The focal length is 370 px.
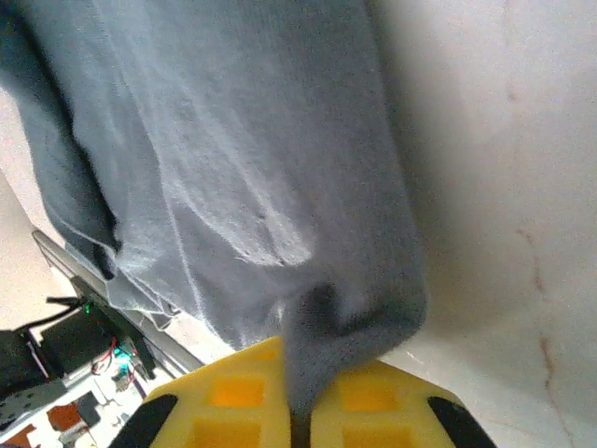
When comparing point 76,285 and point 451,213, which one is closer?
point 451,213

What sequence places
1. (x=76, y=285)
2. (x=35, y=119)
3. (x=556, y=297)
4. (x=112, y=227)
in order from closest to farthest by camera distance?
(x=556, y=297) < (x=35, y=119) < (x=112, y=227) < (x=76, y=285)

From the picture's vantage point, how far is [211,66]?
0.267 feet

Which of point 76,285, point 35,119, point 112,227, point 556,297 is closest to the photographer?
point 556,297

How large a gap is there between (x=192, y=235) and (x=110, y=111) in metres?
0.059

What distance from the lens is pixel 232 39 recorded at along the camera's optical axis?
0.242 feet

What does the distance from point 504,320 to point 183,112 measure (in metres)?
0.090

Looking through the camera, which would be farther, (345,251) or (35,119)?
(35,119)

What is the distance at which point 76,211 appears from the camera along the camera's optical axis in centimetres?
17.1

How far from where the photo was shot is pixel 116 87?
0.413 feet

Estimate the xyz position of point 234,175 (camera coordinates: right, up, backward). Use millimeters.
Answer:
(-16, 12, -95)

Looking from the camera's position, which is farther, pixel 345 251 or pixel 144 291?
pixel 144 291

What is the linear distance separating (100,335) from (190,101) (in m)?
0.403

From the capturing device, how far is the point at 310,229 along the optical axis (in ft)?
0.272

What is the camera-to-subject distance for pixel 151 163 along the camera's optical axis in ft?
0.428

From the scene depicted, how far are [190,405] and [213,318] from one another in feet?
0.233

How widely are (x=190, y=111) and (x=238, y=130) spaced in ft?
0.062

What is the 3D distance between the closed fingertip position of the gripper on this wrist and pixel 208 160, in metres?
0.057

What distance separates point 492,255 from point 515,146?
22 mm

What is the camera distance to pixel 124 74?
112 mm

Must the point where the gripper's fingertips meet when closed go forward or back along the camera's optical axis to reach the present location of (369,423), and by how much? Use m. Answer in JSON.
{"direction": "back", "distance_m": 0.035}

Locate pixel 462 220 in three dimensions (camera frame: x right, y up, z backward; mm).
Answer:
(32, 1, -71)

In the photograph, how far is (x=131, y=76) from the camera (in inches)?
4.25

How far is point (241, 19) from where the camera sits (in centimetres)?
7.0

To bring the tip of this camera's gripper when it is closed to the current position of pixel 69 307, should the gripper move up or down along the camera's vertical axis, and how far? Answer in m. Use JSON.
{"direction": "down", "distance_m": 0.072}

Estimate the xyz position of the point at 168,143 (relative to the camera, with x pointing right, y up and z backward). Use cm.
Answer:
(-3.7, 2.3, -10.6)

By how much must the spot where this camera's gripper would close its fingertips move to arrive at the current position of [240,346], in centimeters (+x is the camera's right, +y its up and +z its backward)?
(-2.2, -1.0, -3.7)
